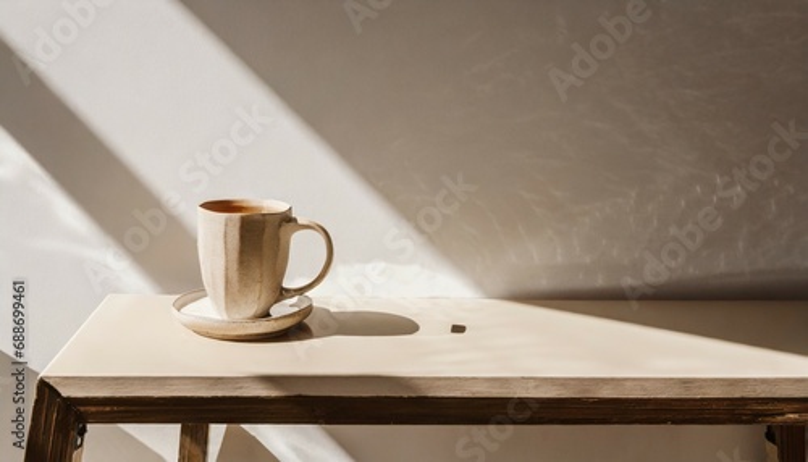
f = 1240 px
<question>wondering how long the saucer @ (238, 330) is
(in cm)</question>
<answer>13 cm</answer>
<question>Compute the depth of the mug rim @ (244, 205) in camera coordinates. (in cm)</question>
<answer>127 cm</answer>
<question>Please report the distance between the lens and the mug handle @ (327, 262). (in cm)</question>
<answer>124 cm</answer>
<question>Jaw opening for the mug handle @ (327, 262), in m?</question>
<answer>0.05 m</answer>
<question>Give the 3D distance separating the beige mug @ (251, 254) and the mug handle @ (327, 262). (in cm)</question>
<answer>8 cm</answer>
